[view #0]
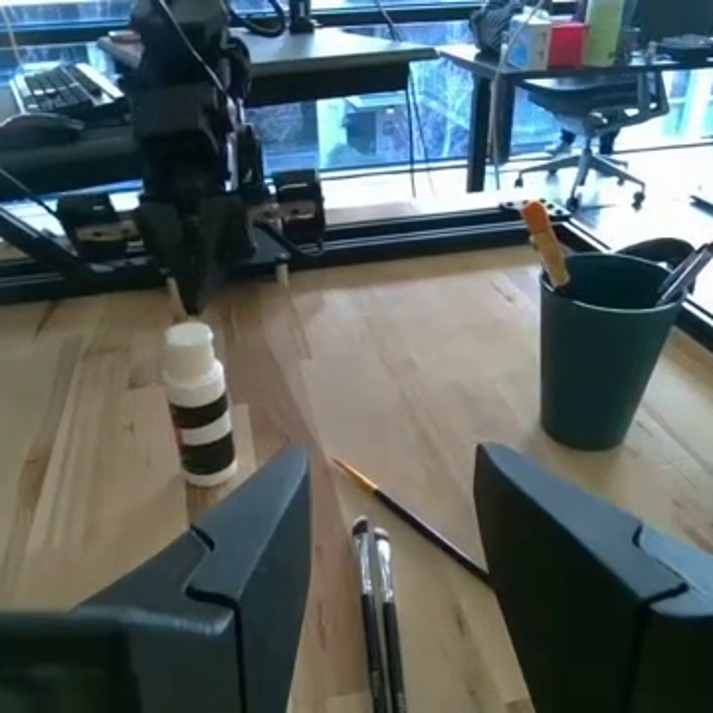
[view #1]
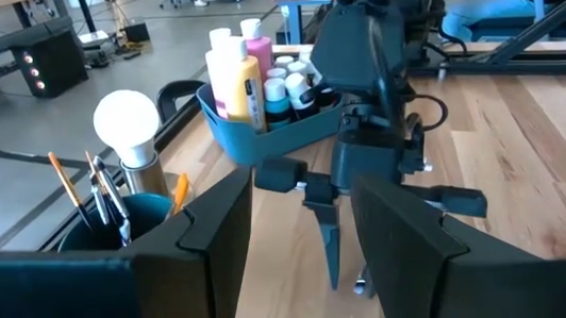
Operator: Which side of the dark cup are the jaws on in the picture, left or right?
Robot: right
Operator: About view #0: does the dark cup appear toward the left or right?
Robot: right
